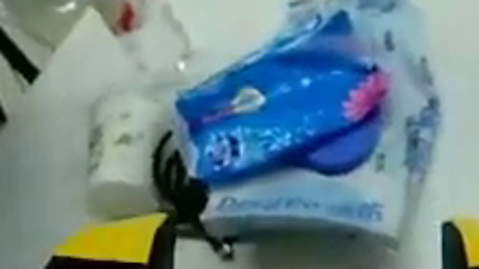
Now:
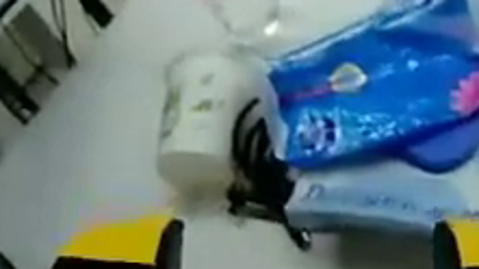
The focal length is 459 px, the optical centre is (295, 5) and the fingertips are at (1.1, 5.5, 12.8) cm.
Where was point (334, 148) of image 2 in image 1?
[240, 162]
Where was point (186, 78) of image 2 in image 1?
[108, 115]
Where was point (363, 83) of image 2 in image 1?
[262, 103]
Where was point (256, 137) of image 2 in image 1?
[175, 167]
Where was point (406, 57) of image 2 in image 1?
[299, 76]
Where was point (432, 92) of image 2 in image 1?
[325, 104]
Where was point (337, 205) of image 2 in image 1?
[245, 210]
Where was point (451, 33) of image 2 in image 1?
[338, 50]
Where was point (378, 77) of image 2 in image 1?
[275, 96]
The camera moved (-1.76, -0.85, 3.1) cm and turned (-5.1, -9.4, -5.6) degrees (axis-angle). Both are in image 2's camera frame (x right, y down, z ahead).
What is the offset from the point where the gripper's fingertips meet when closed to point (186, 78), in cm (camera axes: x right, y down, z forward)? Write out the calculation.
In image 1: (108, 115)
Lens distortion: too large to triangulate
Estimated depth ≈ 30.9 cm
Right of the camera ≈ -7.5 cm
Down from the camera ≈ 5.0 cm
Offset = (right, down, depth) − fingertips = (-7.5, 5.0, 30.9) − (1.1, 5.5, 12.8) = (-8.6, -0.5, 18.1) cm
Between the fingers? no
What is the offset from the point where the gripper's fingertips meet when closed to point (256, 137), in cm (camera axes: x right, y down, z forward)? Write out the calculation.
In image 1: (175, 167)
Lens distortion: too large to triangulate
Estimated depth ≈ 27.9 cm
Right of the camera ≈ -2.4 cm
Down from the camera ≈ 8.3 cm
Offset = (right, down, depth) − fingertips = (-2.4, 8.3, 27.9) − (1.1, 5.5, 12.8) = (-3.5, 2.8, 15.1) cm
Between the fingers? no
